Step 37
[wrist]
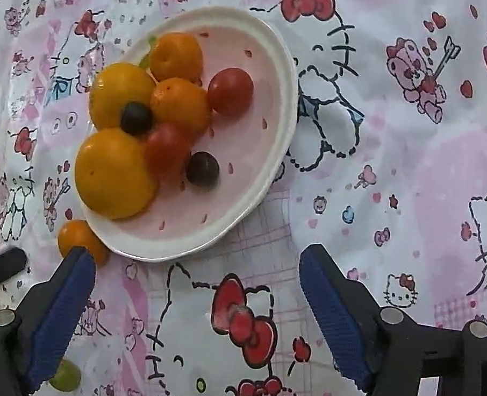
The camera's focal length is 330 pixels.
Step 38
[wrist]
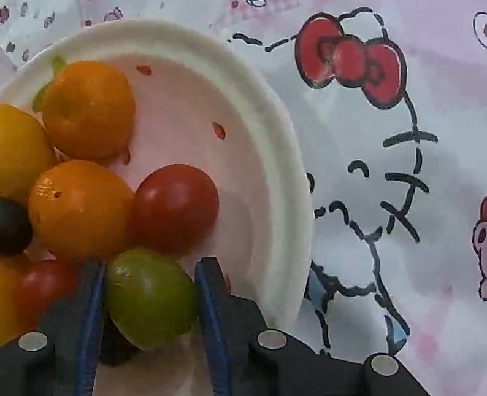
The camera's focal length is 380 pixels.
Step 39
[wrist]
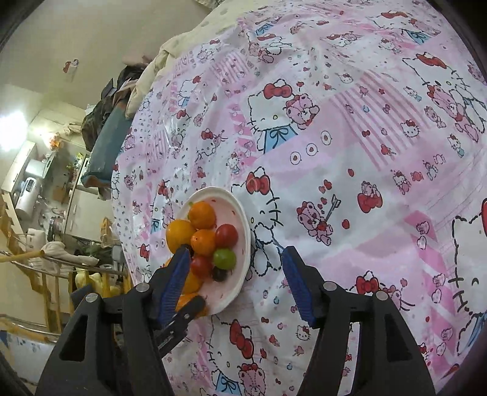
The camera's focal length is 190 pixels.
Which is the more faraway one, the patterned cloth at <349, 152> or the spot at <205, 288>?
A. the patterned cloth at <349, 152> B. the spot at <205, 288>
B
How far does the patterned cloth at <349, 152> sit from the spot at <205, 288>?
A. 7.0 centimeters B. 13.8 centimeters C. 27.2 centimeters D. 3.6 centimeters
C
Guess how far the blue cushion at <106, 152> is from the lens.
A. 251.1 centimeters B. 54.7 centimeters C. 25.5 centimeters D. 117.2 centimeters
B
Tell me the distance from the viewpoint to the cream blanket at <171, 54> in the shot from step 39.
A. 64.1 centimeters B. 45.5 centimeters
A
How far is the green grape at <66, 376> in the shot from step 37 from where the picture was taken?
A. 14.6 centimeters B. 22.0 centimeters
B
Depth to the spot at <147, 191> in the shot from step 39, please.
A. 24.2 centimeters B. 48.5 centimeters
B
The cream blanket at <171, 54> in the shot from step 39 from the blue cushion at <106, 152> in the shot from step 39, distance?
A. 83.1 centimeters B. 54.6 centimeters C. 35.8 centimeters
B
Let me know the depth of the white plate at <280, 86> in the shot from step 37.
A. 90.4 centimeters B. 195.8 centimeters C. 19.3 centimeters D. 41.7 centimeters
C
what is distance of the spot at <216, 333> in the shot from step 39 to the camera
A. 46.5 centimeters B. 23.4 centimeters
B
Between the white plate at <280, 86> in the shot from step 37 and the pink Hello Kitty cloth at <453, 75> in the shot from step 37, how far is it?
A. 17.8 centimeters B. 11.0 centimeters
B
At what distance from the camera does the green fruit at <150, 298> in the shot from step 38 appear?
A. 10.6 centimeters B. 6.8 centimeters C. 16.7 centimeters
A
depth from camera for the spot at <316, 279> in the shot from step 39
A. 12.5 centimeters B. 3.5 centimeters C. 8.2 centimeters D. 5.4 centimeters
C
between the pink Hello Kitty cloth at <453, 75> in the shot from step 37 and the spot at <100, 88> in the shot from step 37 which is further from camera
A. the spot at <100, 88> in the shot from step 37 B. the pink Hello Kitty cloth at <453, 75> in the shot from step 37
A
